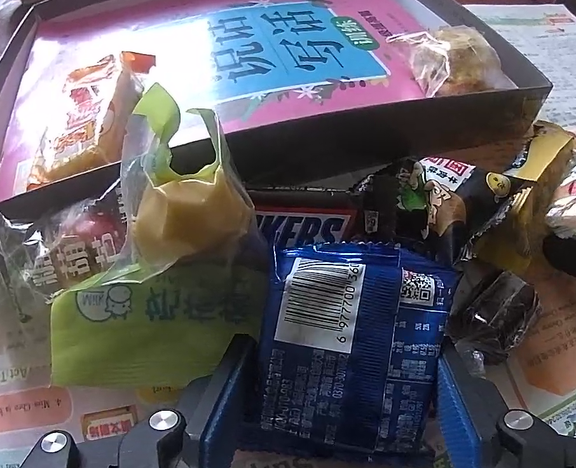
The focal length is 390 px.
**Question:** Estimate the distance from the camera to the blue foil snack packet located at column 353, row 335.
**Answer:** 106 mm

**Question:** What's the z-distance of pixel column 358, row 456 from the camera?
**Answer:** 101 mm

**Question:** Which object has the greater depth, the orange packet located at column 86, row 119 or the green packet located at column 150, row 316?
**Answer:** The orange packet

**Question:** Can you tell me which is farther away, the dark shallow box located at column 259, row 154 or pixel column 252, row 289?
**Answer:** The dark shallow box located at column 259, row 154

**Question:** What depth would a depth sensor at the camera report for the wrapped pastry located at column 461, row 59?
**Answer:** 174 mm

